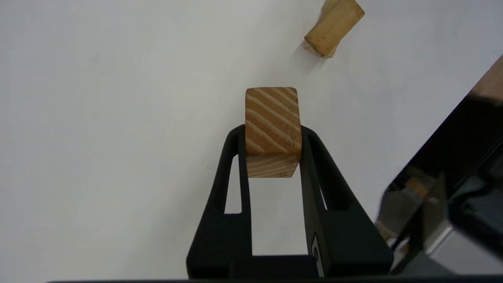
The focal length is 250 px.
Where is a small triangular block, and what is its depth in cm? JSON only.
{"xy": [272, 129], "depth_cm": 11.0}
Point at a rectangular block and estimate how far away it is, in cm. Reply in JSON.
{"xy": [334, 26], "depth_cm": 27.3}
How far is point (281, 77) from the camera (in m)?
0.317
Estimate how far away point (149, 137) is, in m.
0.325
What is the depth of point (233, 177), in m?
0.347
